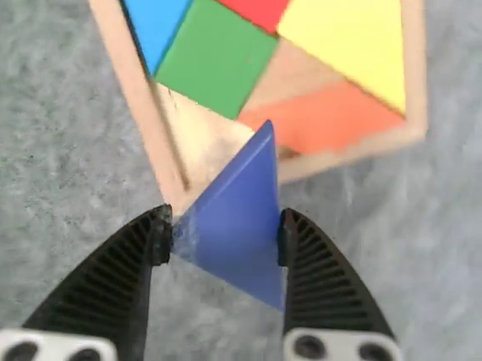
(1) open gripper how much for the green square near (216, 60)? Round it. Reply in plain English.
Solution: A grasp on the green square near (216, 60) requires a jaw opening of about 4 cm.
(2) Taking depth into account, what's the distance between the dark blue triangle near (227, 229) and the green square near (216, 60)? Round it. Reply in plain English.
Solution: Between the dark blue triangle near (227, 229) and the green square near (216, 60), the distance is 6 cm.
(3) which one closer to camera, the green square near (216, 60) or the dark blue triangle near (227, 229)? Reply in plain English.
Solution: From the camera's viewpoint, the closer of the green square near (216, 60) and the dark blue triangle near (227, 229) is the dark blue triangle.
